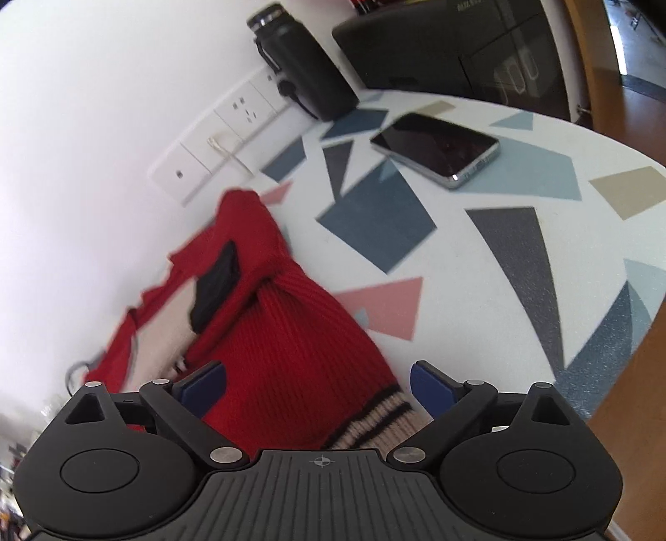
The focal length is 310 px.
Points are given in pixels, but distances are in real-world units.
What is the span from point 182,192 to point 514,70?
0.576m

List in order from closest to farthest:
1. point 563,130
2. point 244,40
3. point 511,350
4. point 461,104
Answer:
1. point 511,350
2. point 563,130
3. point 461,104
4. point 244,40

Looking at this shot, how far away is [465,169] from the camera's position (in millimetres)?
229

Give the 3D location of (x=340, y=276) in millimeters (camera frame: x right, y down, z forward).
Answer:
(16, -12, 266)

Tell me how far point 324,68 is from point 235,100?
162mm

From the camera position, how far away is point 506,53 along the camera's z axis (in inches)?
10.67

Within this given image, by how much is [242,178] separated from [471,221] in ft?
1.425

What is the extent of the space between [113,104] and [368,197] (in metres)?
0.457

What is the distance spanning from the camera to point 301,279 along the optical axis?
250 mm

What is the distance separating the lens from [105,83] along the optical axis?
335 millimetres

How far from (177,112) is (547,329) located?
56.6cm

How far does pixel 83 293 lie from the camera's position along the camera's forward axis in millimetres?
502

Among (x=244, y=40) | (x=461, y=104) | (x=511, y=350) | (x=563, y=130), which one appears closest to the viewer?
(x=511, y=350)

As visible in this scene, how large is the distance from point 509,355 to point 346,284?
14.3cm

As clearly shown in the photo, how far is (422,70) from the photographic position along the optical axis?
0.345 metres

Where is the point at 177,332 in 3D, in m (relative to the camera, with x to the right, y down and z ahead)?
(-0.163, 0.047, 0.324)

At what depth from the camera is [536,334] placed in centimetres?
14.7

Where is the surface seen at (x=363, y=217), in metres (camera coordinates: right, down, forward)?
(0.040, -0.070, 0.290)

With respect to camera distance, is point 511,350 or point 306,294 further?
point 306,294

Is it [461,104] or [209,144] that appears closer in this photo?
[461,104]

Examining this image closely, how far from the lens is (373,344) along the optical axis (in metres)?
0.198

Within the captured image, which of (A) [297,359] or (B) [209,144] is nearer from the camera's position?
(A) [297,359]

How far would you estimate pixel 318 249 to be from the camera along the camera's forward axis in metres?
0.304
